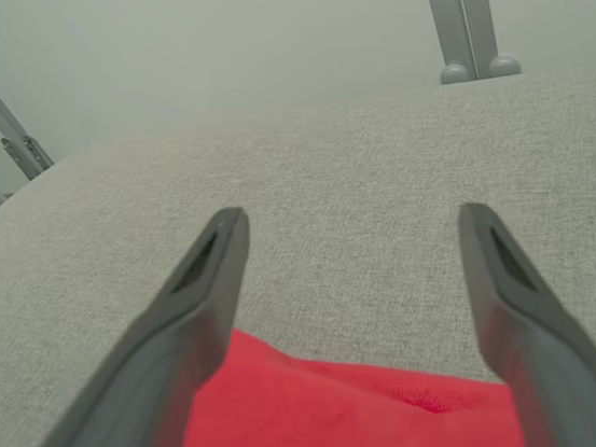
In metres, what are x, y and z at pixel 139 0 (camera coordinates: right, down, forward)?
(-0.255, -0.361, 0.854)

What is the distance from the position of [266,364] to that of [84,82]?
993 millimetres

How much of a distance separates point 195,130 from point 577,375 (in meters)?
0.475

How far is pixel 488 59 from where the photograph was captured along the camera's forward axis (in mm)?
672

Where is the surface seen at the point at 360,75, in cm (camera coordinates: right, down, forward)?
(9.4, -21.9, 77.5)

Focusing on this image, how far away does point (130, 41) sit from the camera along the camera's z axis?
3.041 ft

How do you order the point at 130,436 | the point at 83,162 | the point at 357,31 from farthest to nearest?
the point at 357,31 → the point at 83,162 → the point at 130,436

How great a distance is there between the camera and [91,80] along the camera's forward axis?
3.421ft

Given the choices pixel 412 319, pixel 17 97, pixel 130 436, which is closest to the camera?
pixel 130 436

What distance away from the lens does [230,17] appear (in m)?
0.803

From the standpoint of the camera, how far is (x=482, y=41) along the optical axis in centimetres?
65.9

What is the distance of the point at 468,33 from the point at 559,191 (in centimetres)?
47.1

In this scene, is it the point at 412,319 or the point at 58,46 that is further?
the point at 58,46

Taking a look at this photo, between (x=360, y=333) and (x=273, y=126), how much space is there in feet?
0.810

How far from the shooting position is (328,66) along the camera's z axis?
0.786 metres

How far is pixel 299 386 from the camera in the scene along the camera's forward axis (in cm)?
19.8

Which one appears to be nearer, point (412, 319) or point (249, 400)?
point (249, 400)

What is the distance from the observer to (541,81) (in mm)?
361

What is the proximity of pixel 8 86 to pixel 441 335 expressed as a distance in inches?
48.22

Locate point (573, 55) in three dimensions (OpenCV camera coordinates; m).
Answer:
(0.337, -0.204, 0.615)

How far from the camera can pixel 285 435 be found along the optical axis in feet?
0.614

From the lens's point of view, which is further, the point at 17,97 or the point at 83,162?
the point at 17,97

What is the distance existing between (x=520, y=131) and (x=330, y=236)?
13.2cm
